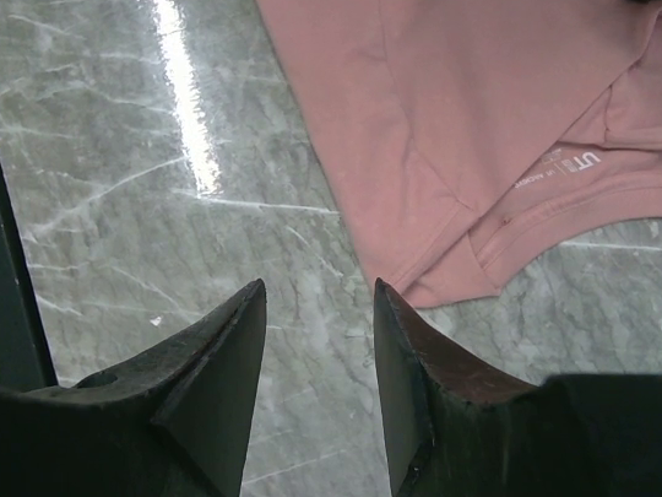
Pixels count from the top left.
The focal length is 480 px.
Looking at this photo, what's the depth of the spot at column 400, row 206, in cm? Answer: Around 28.9 cm.
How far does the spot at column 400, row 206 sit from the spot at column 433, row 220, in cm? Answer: Around 2.1 cm.
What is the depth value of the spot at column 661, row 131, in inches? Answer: Around 11.0 in.
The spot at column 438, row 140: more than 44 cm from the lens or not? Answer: No.
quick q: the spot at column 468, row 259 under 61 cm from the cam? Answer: Yes.
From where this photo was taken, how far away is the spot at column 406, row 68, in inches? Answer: Around 11.1 in.
